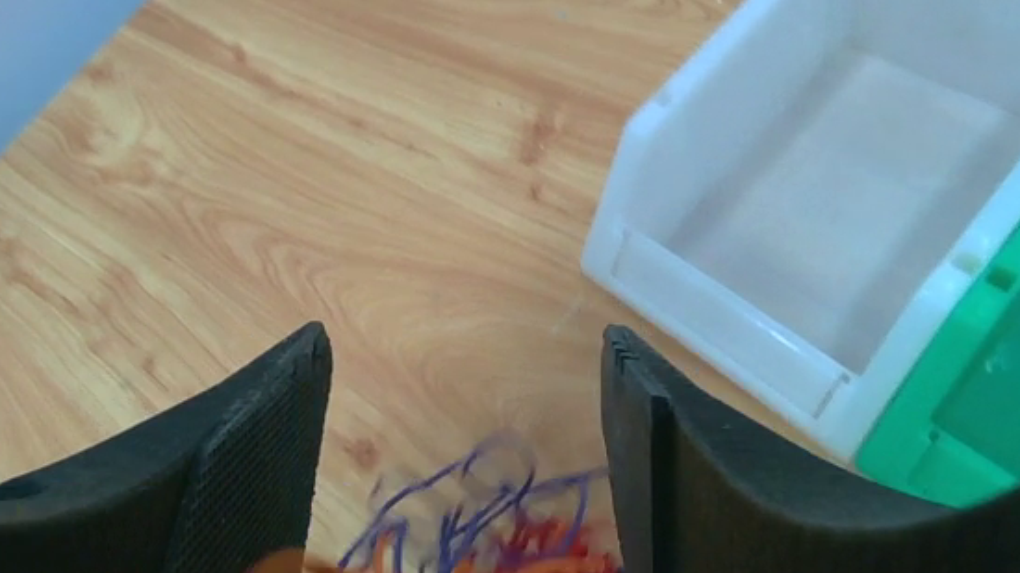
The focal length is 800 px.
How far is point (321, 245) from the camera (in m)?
0.399
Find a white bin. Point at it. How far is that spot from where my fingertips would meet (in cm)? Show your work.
Where the fingertips would meet: at (467, 348), depth ≈ 14.9 cm
White bin: at (852, 141), depth ≈ 34.3 cm
Forward = object depth − fingertip depth = 34.3 − 14.9 = 19.4 cm
Right of the fingertips ≈ 15.8 cm
Down from the fingertips ≈ -6.4 cm
Distance = √(forward² + right² + down²) = √(19.4² + 15.8² + (-6.4)²) = 25.8 cm
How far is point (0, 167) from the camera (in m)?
0.498
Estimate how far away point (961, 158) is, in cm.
32.6
